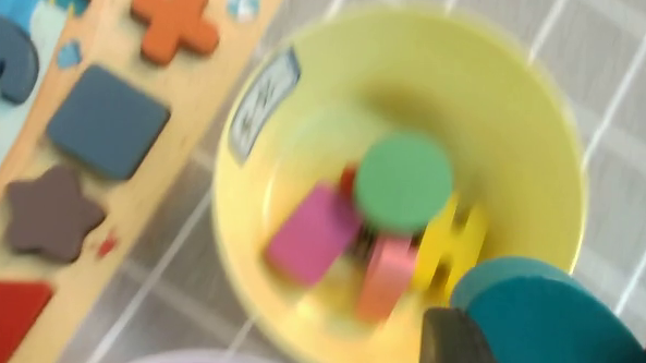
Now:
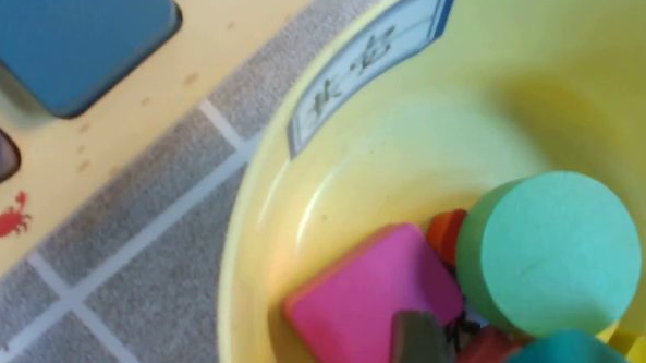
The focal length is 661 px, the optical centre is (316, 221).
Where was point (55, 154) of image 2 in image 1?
[121, 203]
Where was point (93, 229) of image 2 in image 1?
[152, 239]
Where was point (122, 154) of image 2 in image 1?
[157, 193]
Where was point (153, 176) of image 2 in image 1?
[177, 201]
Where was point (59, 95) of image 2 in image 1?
[116, 170]
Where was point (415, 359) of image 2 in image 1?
on the gripper
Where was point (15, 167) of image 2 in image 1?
[103, 216]
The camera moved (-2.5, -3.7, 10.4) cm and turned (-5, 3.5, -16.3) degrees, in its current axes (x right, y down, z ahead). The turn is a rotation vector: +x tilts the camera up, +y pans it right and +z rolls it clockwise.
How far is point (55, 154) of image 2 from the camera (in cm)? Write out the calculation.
In image 1: (121, 203)
Lens distortion: small
Without the rotation = (121, 203) rotated by (5, -3.5, 16.3) degrees = (96, 83)
Disparity in y = 83 - 154 = -71 px
Pixels from centre = 83 - 221 = -138 px
Depth = (focal length * move down - pixels from centre * move ahead) / disparity = (661 * (-3.7) - (-138) * 10.4) / (-71) = (-2445.7 - (-1435.2)) / (-71) = -1010.5 / (-71) = 14.2 cm
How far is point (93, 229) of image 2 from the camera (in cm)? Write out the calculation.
In image 1: (152, 239)
Lens distortion: small
Without the rotation = (152, 239) rotated by (5, -3.5, 16.3) degrees = (118, 128)
Disparity in y = 128 - 229 = -101 px
Pixels from centre = 128 - 221 = -93 px
Depth = (focal length * move down - pixels from centre * move ahead) / disparity = (661 * (-3.7) - (-93) * 10.4) / (-101) = (-2445.7 - (-967.2)) / (-101) = -1478.5 / (-101) = 14.6 cm
